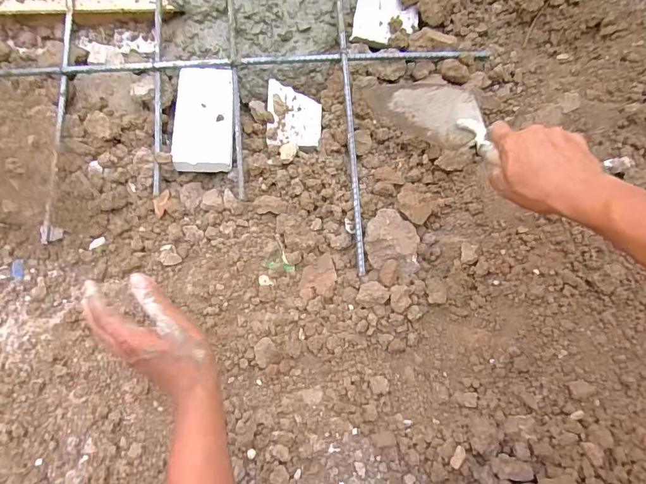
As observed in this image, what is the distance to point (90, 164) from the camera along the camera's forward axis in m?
0.705

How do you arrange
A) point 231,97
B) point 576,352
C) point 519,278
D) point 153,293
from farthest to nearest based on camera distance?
1. point 231,97
2. point 519,278
3. point 576,352
4. point 153,293

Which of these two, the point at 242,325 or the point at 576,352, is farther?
the point at 242,325

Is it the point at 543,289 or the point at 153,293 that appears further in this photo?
the point at 543,289

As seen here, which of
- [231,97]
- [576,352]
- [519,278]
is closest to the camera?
[576,352]

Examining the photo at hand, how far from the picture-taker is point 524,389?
51.3cm

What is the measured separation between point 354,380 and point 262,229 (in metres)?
0.293

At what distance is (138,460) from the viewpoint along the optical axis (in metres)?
0.529

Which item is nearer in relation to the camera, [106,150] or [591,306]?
[591,306]

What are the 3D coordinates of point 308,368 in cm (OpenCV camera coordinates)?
(-2.2, 18.5, 58.0)

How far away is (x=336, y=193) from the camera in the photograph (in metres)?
0.683

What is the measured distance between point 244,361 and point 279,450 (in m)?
0.133

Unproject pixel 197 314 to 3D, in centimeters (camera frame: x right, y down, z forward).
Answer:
(-19.7, 11.3, 62.4)

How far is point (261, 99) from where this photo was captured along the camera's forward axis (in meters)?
0.755

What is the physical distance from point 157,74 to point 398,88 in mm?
423

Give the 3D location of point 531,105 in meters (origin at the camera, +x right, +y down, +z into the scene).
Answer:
(0.358, -0.233, 0.683)

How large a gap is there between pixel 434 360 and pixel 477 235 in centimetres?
21.3

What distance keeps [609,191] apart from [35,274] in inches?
32.08

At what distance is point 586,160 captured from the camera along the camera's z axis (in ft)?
1.275

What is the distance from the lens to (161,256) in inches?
26.31

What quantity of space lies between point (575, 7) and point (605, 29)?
0.068 meters

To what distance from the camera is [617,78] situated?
25.25 inches

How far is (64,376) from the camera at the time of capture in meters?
0.567
